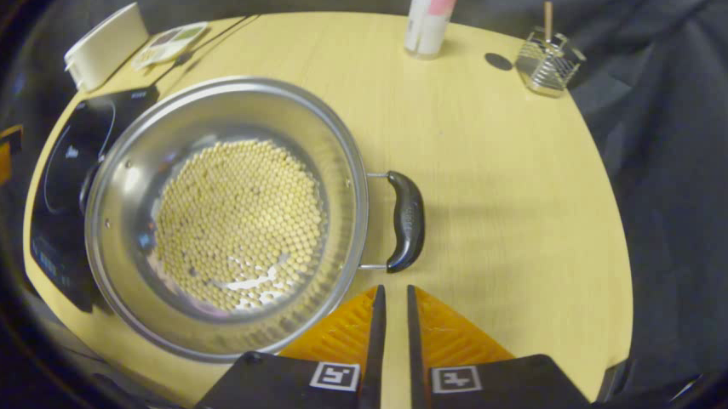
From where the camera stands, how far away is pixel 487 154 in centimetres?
29.2

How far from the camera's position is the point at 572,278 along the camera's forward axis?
0.750ft

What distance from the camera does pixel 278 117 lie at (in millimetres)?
245

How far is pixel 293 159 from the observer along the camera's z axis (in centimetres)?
27.3

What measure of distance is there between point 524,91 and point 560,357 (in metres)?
0.44

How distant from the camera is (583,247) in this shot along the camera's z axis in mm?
243

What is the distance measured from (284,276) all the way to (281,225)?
0.177 ft

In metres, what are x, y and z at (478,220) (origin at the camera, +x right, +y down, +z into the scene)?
(0.115, 0.020, 0.258)

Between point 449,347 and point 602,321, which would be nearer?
point 449,347

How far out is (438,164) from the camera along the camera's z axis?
11.17 inches

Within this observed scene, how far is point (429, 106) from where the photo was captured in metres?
0.32

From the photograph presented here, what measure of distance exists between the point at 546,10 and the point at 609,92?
0.41m

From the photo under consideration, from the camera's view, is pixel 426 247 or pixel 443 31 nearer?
pixel 426 247

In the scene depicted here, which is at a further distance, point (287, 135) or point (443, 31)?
point (443, 31)

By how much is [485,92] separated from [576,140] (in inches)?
6.69

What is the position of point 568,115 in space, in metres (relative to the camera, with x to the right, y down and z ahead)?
(0.334, -0.164, 0.333)

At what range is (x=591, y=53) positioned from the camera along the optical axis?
1.228 feet

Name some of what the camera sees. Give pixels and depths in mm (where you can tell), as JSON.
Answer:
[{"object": "pot", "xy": [131, 209]}, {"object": "wire holder", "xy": [548, 60]}, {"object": "bottle", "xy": [431, 9], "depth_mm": 271}]
